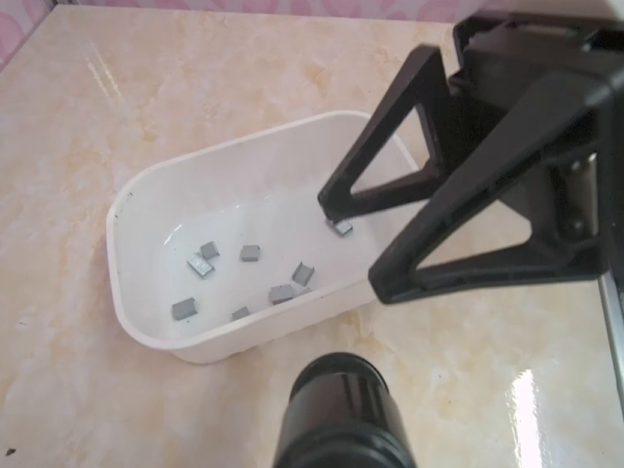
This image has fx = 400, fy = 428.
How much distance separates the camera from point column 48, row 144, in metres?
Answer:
0.492 m
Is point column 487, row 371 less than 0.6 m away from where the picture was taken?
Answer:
yes
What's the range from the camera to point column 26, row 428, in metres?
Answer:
0.309 m
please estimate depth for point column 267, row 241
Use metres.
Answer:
0.381 m
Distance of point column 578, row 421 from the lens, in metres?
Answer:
0.268 m
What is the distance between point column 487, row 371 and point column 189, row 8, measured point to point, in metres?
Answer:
0.663 m
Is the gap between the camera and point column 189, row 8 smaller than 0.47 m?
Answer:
no
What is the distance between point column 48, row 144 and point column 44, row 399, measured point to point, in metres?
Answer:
0.287 m
